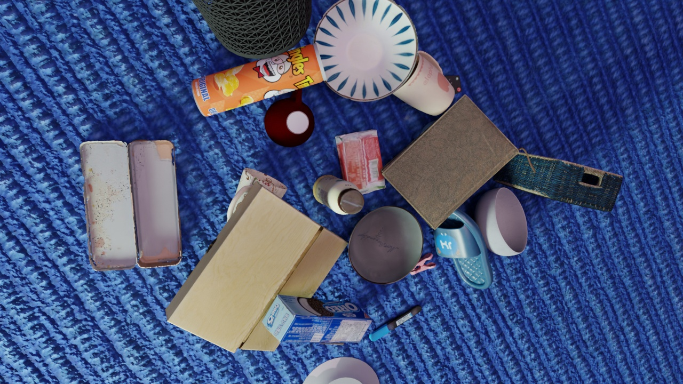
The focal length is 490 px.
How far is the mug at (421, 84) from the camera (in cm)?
89.2
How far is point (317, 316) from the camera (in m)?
0.829
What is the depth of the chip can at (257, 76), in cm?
80.1
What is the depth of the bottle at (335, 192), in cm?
84.0
